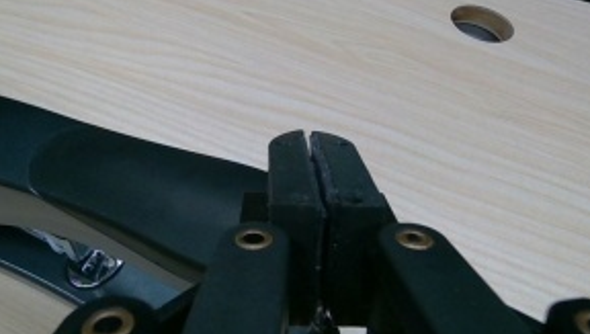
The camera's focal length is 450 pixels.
Prompt: Find the depth of the stapler @ (39, 177). Answer in a sentence.
Response: The camera is separated from the stapler @ (39, 177) by 5.4 inches.

Prompt: Please identify which of the surface at (240, 76) and the surface at (388, 298) is nearest the camera. Answer in a sentence.
Response: Depth-wise, of the surface at (240, 76) and the surface at (388, 298), the nearer is the surface at (388, 298).

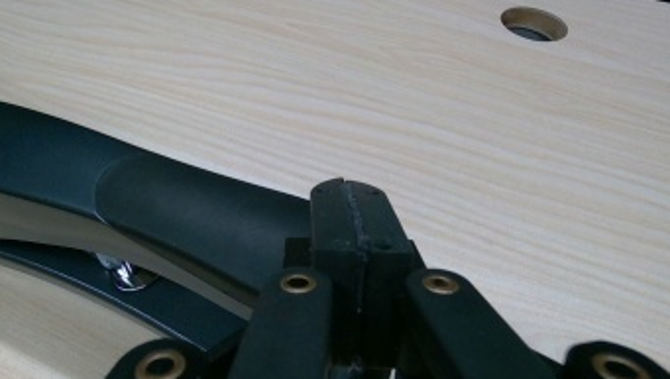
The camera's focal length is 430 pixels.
Prompt: Find the depth of the stapler @ (89, 199). Answer in a sentence.
Response: The camera is separated from the stapler @ (89, 199) by 5.2 inches.

Prompt: Please identify which of the surface at (179, 61) and the surface at (140, 234) is nearest the camera. Answer in a sentence.
Response: Depth-wise, of the surface at (179, 61) and the surface at (140, 234), the nearer is the surface at (140, 234).

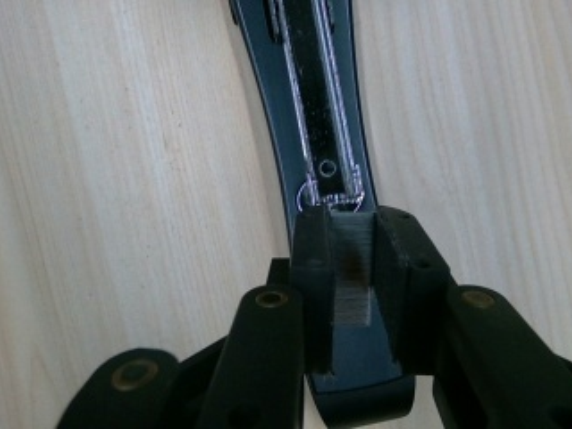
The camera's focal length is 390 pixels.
Prompt: Find the depth of the surface at (159, 260). Answer in a sentence.
Response: The camera is separated from the surface at (159, 260) by 7.3 inches.

Prompt: Please identify which of the surface at (136, 31) and the staple channel @ (324, 108) is nearest the camera. Answer in a sentence.
Response: Depth-wise, of the surface at (136, 31) and the staple channel @ (324, 108), the nearer is the staple channel @ (324, 108).

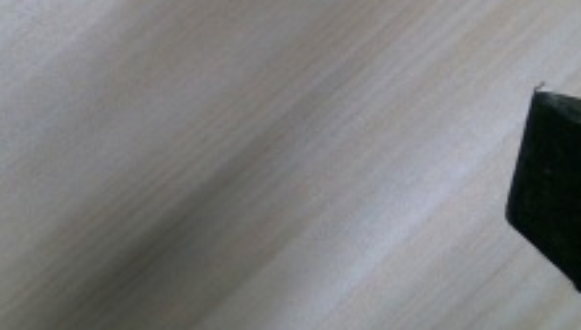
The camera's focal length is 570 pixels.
Prompt: Find the depth of the surface at (498, 315). Answer in a sentence.
Response: The camera is separated from the surface at (498, 315) by 6.3 inches.

Prompt: Please identify which of the surface at (543, 239) and the surface at (64, 234) is nearest the camera. Answer in a sentence.
Response: Depth-wise, of the surface at (543, 239) and the surface at (64, 234), the nearer is the surface at (543, 239).

